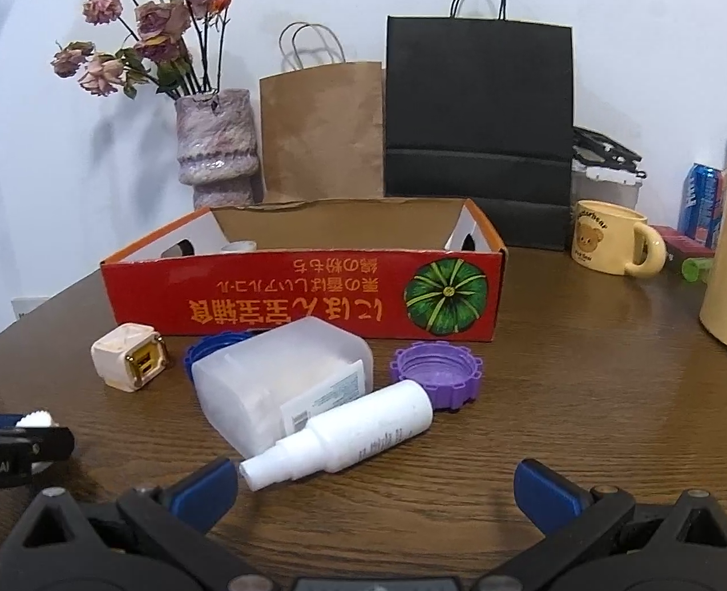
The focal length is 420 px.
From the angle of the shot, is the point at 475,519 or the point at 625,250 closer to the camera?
the point at 475,519

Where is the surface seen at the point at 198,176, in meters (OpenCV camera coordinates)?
(-0.255, -0.193, 0.613)

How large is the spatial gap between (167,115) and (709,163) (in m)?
1.00

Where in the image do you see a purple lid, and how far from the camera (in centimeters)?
[436,372], 24.2 centimeters

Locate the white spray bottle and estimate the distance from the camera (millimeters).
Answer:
(354, 435), 187 millimeters

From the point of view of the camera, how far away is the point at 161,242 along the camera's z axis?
0.41 m

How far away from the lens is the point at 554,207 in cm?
53.4

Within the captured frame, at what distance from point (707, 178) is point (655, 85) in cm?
17.4

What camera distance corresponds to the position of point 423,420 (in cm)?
20.8

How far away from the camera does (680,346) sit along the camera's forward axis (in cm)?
29.8

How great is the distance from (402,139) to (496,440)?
0.45 metres

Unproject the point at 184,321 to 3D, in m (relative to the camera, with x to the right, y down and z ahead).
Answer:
(-0.149, 0.018, 0.331)

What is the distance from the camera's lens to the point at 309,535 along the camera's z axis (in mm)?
158

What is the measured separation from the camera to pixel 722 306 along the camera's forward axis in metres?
0.30

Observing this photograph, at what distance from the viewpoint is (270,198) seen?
27.16 inches

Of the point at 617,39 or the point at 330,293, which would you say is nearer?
the point at 330,293

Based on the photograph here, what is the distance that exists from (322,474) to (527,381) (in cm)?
14.9

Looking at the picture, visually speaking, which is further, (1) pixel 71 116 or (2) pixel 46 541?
(1) pixel 71 116

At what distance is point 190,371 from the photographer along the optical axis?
0.26 m
